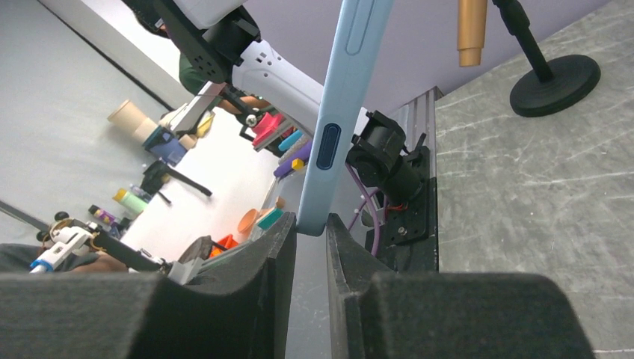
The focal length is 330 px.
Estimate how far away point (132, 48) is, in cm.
280.9
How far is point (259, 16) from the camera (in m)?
0.681
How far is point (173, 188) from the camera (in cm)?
255.7
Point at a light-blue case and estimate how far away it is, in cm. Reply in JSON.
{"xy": [364, 14], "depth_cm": 9.1}
